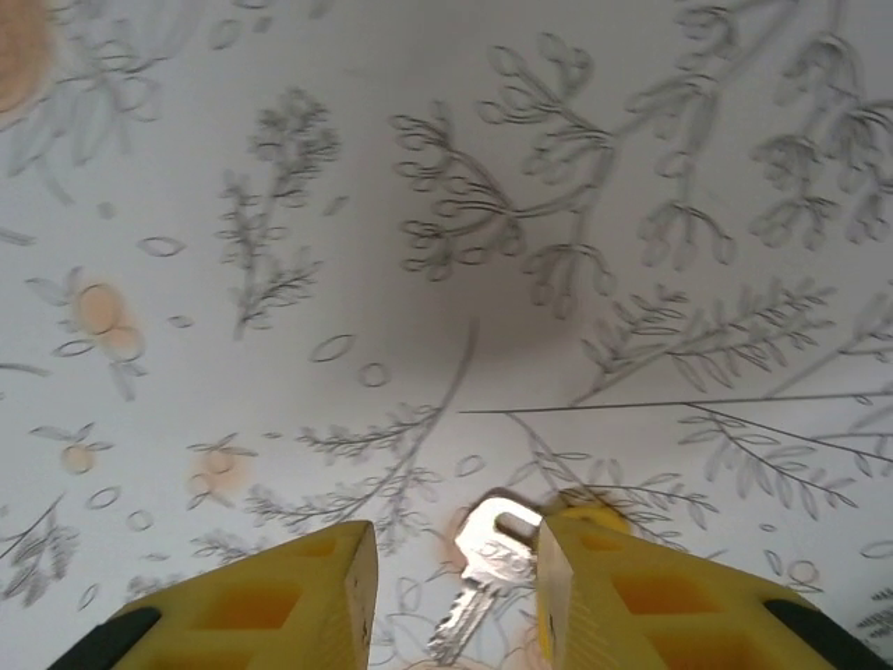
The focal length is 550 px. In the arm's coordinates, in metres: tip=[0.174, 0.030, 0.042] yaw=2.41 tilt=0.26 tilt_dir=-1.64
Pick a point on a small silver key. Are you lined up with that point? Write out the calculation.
Small silver key: at (480, 564)
Where the gripper would land: (478, 456)
Error right in the image ≈ 0.001 m
Error up in the image ≈ -0.029 m
Image right, in the arm's axes = (cos(yaw), sin(yaw)) = (cos(2.41), sin(2.41)) = (-0.744, 0.668)
Image up, in the arm's axes = (-sin(yaw), cos(yaw)) = (-0.668, -0.744)
Move = error right × image right + error up × image up = 0.001 × (-0.744, 0.668) + (-0.029) × (-0.668, -0.744) = (0.019, 0.022) m
Target = tip + move = (0.174, 0.030) + (0.019, 0.022) = (0.193, 0.052) m
Length of the move = √(0.019² + 0.022²) = 0.029 m
Lined up (within 0.02 m)? 0.029 ≥ 0.02, so no
